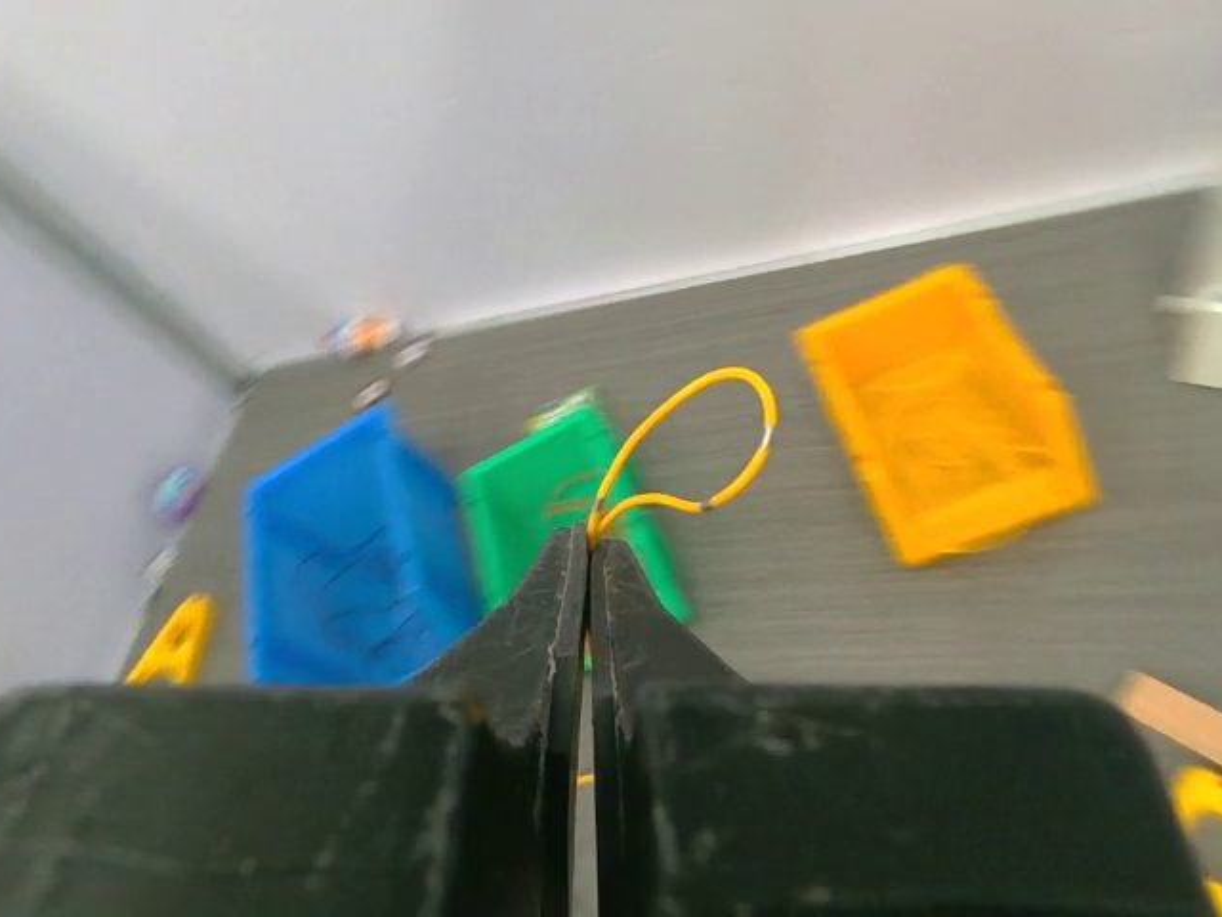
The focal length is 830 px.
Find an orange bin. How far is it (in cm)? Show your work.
Pixel: (946, 400)
Edge pixels: (895, 288), (1007, 537)
Apparent size = sqrt((1007 - 895)**2 + (537 - 288)**2) = 273 px
Real size ~ 18.9 cm
Distance from the camera = focal length * real size / apparent size = 830 * 18.9 / 273 = 57.5 cm
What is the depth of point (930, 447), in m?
0.593
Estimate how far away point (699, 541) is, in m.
0.636
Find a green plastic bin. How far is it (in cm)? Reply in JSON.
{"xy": [529, 488], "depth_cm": 67.6}
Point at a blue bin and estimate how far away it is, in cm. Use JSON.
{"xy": [359, 593], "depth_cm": 75.4}
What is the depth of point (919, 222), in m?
0.711
